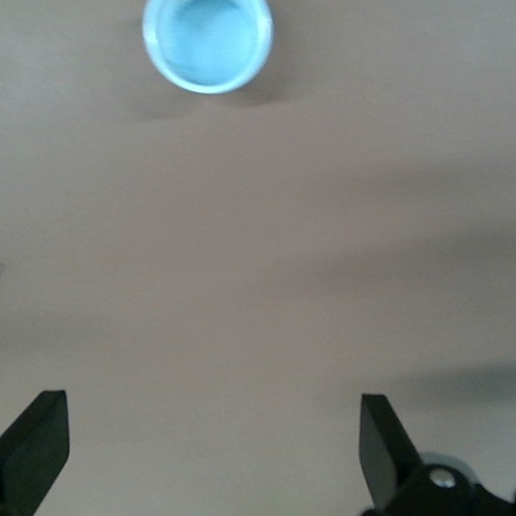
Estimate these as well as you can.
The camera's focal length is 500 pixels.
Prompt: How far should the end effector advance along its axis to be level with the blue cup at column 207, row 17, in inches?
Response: 12.3 in

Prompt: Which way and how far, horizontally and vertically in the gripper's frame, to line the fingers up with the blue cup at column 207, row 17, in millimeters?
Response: Left by 27 mm, up by 212 mm

